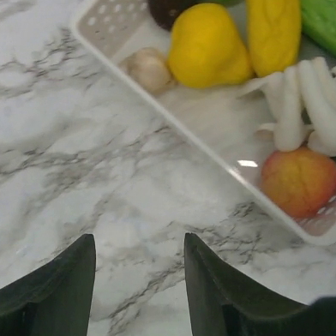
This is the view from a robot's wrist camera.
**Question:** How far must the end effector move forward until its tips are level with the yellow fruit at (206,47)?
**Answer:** Approximately 217 mm.

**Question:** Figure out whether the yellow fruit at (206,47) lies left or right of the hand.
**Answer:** From what I can see, right.

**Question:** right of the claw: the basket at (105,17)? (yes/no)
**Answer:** No.

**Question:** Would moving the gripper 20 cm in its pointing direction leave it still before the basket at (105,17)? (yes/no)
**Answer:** Yes.

